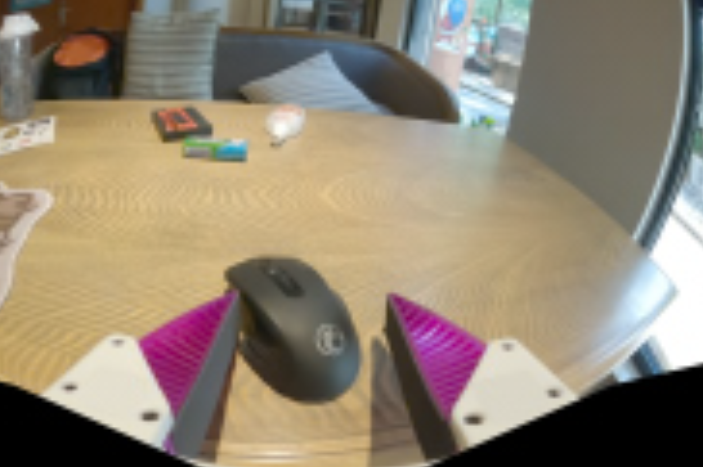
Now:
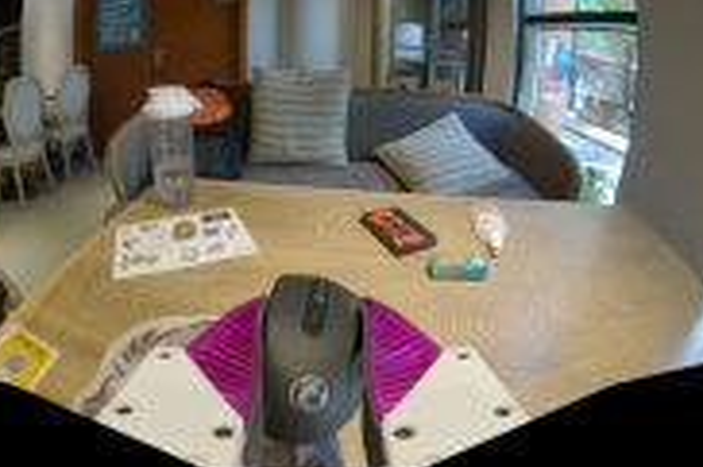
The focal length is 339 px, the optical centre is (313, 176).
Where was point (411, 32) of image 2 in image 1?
out of view
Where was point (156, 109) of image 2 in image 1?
[4, 32]
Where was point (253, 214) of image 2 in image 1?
[67, 118]
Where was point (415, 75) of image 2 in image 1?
[303, 24]
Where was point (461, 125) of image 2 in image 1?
[332, 64]
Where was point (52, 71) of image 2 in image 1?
out of view
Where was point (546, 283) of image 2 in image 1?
[327, 172]
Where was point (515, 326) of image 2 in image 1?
[254, 201]
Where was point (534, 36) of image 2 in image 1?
out of view
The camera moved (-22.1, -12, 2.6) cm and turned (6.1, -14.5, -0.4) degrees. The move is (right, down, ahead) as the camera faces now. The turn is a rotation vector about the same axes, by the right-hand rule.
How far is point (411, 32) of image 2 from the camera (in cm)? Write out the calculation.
Match in image 1: out of view, so can't triangulate
Depth ≈ 228.8 cm
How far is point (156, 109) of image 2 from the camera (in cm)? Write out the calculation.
Match in image 1: (4, 32)
Lens distortion: too large to triangulate
Depth ≈ 52.0 cm
